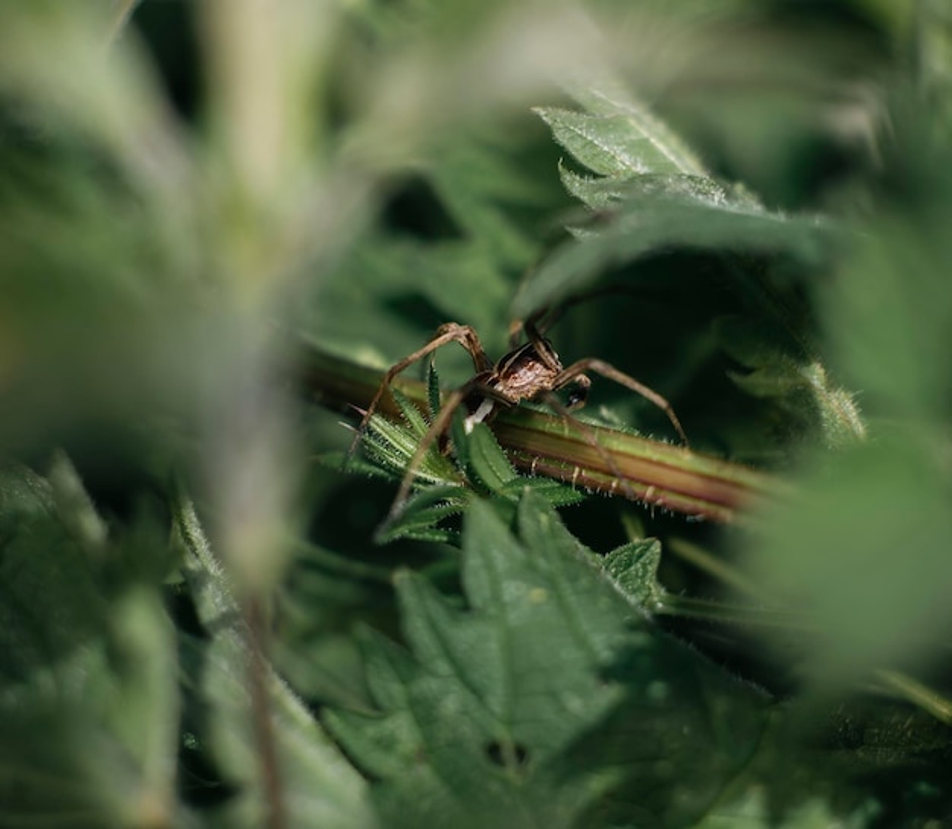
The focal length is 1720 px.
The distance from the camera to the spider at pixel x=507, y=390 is 0.185 metres.
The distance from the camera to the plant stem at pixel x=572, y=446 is 0.177 metres.
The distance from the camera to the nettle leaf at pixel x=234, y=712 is 0.162 metres.
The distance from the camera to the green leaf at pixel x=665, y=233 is 0.151 metres.
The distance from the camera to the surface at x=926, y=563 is 0.129 metres.
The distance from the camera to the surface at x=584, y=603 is 0.157 metres.
